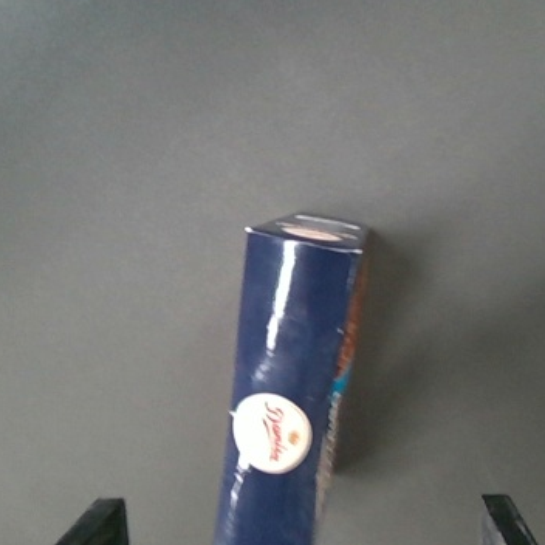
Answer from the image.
Operator: Depth to the box located at <290, 404>, please. Roughly is fine.
Robot: Around 9 inches.
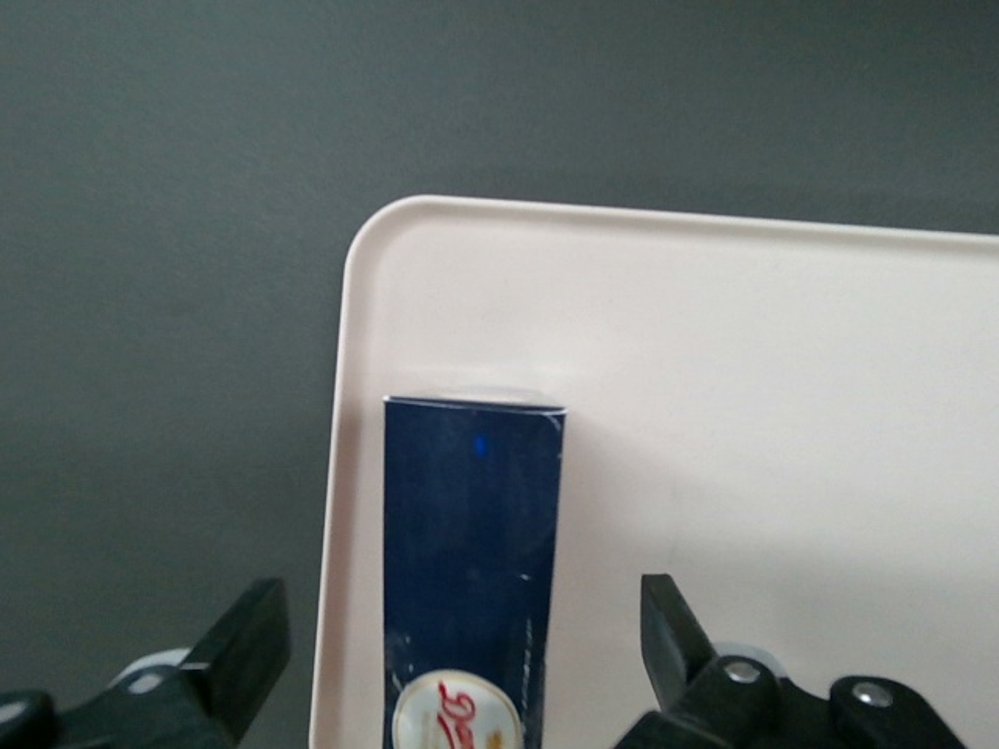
Operator: Depth to the cookie box located at <470, 560>, please. Roughly is fine.
Robot: Around 8 inches.
